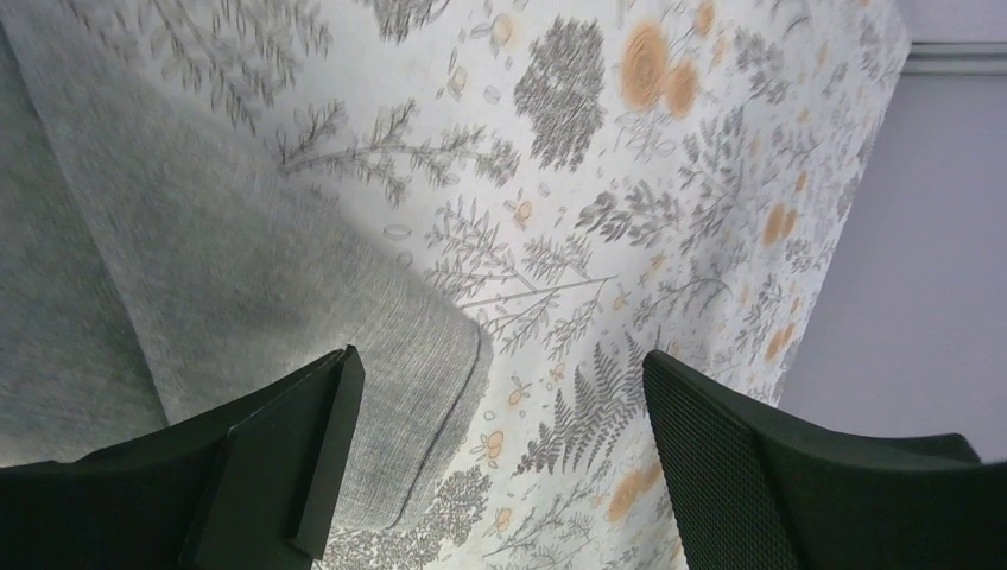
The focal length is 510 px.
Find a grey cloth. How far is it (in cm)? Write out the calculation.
Location: (253, 285)
Edges: (121, 384), (274, 169)
Size in pixels = sqrt((274 - 121)^2 + (384 - 169)^2) = 264 px
Actual size ≈ 7.0 cm
Depth = focal length * actual size / size in pixels = 510 * 7.0 / 264 = 13.5 cm
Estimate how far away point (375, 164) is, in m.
0.168
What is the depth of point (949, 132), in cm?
60.0
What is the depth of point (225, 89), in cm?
13.2
